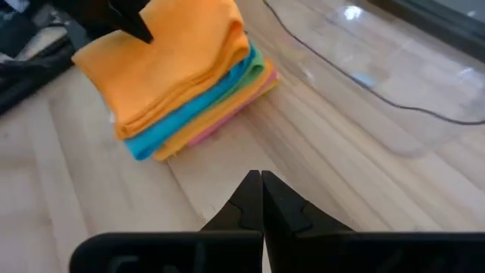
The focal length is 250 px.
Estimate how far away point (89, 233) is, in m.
0.330
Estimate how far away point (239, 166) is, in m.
0.322
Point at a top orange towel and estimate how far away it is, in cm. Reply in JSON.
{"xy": [148, 76], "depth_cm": 29.9}
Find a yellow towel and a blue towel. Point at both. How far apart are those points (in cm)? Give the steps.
Yellow towel: pixel (217, 112), depth ≈ 30.9 cm
Blue towel: pixel (147, 141), depth ≈ 28.5 cm
Offset in the image plane ≈ 8.8 cm
Depth offset = 30.9 − 28.5 = 2.4 cm
Straight-line distance = √(offset in the image plane² + depth offset²) = √(8.8² + 2.4²) = 9.1 cm
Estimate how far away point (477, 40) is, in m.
0.311
